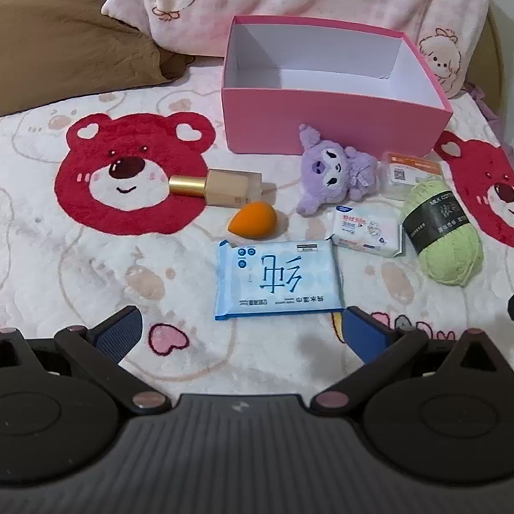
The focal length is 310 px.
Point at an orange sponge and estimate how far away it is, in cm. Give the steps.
Location: (257, 220)
Endpoints: (230, 220), (278, 220)
Size in pixels = 278 − 230 = 48 px
Actual size ≈ 5.2 cm
Distance from the camera = focal length × actual size ÷ size in pixels = 310 × 5.2 ÷ 48 = 33.6 cm
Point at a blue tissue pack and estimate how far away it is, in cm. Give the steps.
Location: (277, 279)
Endpoints: (216, 281), (339, 271)
Size in pixels = √((339 − 216)² + (281 − 271)²) = 123 px
Actual size ≈ 12.4 cm
Distance from the camera = focal length × actual size ÷ size in pixels = 310 × 12.4 ÷ 123 = 31.3 cm
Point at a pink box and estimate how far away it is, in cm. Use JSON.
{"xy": [332, 116], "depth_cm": 34.8}
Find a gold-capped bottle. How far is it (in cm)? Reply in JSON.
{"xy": [219, 185], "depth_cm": 36.0}
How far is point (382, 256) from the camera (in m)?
0.328
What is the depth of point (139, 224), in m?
0.356
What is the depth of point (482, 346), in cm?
6.9
